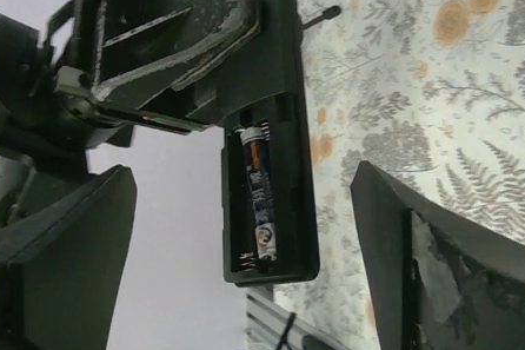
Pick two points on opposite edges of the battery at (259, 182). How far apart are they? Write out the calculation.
True size ≈ 4.3 cm
Opposite edges: (252, 127), (271, 261)
Size in the image = √((271 − 252)² + (261 − 127)²) = 135 px
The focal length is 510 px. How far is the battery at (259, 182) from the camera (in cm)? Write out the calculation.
Depth = focal length × true size ÷ size in the image = 510 × 4.3 ÷ 135 = 16.2 cm
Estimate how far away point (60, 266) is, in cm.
9.5
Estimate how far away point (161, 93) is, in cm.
22.3
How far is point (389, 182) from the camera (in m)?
0.123
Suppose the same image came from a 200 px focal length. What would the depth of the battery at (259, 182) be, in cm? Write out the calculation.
Depth = focal length × true size ÷ size in the image = 200 × 4.3 ÷ 135 = 6.4 cm
